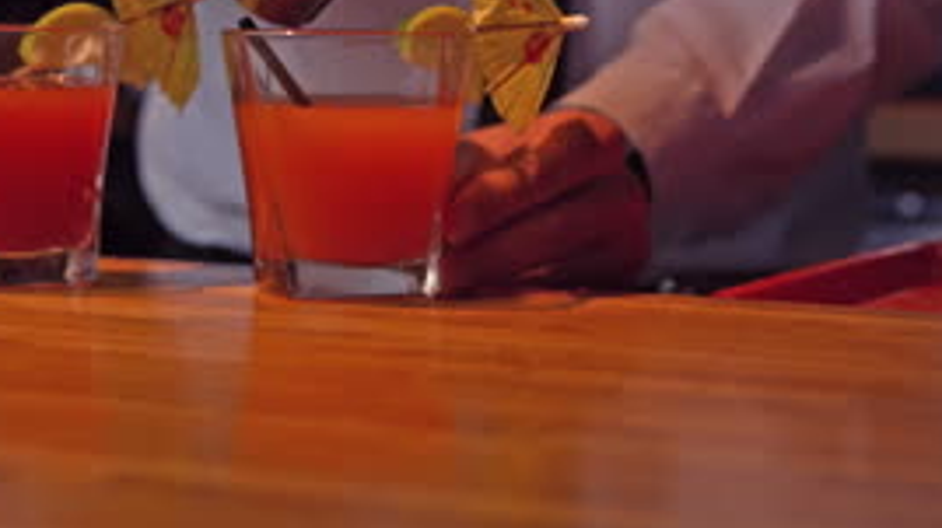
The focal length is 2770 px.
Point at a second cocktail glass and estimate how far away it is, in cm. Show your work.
Location: (348, 155)
Endpoints: (348, 33), (348, 295)
Span in the image = 295 - 33 = 262 px
True span: about 8.8 cm
Depth = focal length * true span / span in the image = 2770 * 8.8 / 262 = 93.0 cm
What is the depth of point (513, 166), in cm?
99.3
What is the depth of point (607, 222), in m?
1.016
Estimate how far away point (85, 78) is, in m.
0.972
